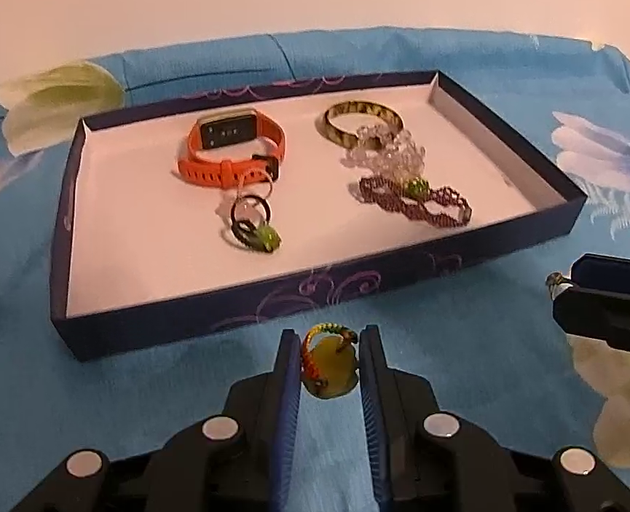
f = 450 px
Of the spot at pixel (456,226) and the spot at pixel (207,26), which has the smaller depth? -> The spot at pixel (456,226)
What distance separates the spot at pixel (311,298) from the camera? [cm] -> 20.5 centimeters
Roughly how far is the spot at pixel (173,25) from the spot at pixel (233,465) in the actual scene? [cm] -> 37.2 centimeters
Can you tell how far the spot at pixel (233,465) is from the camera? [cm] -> 7.6 centimeters
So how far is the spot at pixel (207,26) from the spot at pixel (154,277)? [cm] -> 25.0 centimeters
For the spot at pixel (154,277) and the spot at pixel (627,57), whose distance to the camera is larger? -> The spot at pixel (627,57)
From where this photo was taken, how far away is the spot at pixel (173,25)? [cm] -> 34.1 centimeters
